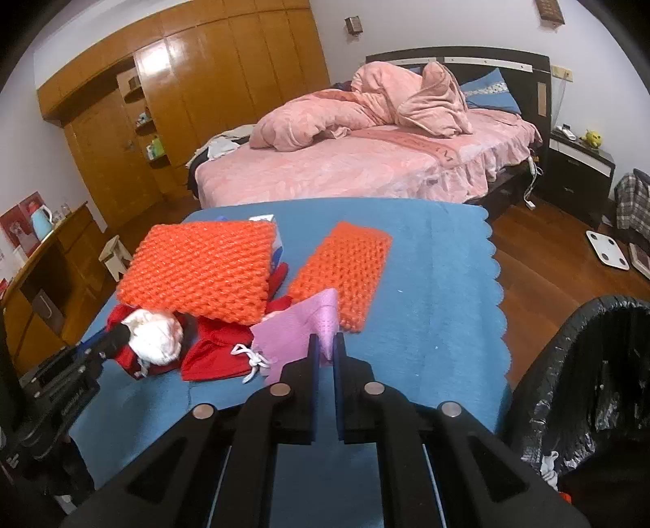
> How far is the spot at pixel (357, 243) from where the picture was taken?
About 25.1 cm.
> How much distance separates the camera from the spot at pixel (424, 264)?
I'd estimate 24.8 cm.
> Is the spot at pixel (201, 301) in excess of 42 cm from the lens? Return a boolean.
false
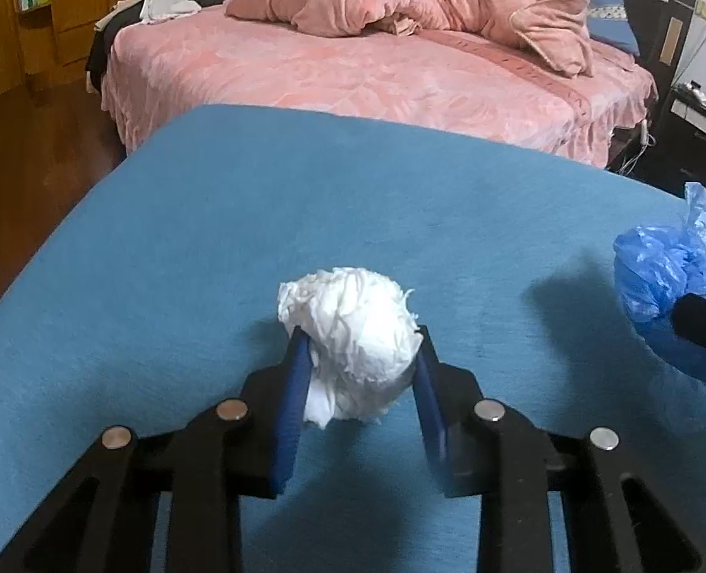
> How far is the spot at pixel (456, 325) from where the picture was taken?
About 18.4 cm.
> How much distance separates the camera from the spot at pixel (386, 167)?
I'd estimate 27.5 cm.
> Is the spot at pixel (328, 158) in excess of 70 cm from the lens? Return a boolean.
false
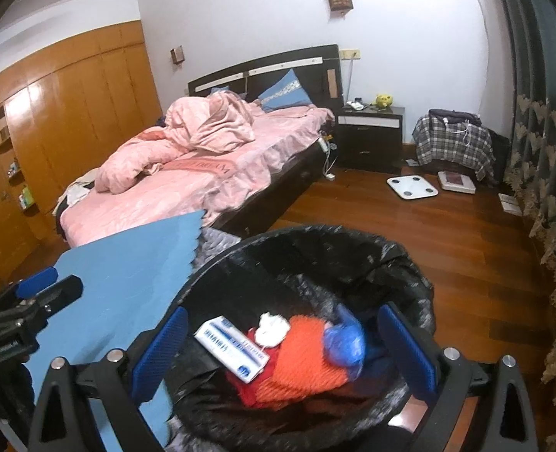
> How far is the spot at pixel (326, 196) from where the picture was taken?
About 150.6 cm.
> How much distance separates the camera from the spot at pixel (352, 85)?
I'd estimate 168.3 cm.
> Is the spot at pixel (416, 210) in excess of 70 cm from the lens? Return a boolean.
true
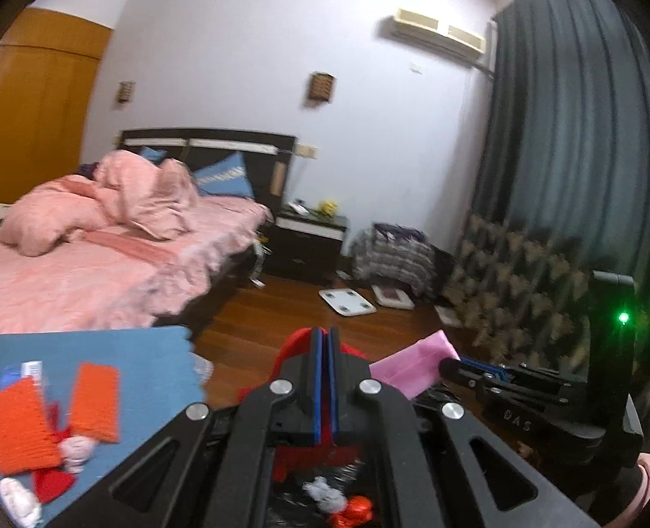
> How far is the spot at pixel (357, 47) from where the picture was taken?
About 168.0 cm.
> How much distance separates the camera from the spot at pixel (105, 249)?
I'd estimate 72.4 cm.
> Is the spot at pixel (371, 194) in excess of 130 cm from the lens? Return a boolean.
true
